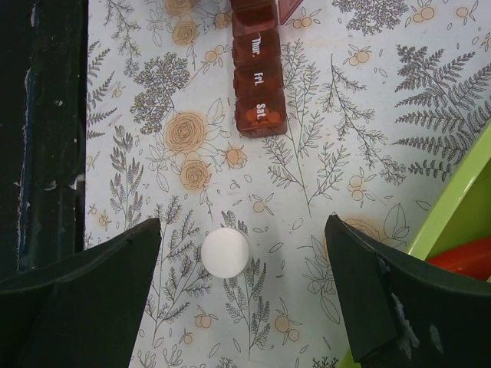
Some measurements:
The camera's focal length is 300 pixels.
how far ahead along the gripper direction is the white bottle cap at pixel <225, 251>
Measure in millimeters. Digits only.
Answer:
29
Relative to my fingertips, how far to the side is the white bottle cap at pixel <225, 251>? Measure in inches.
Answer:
left: 0.5
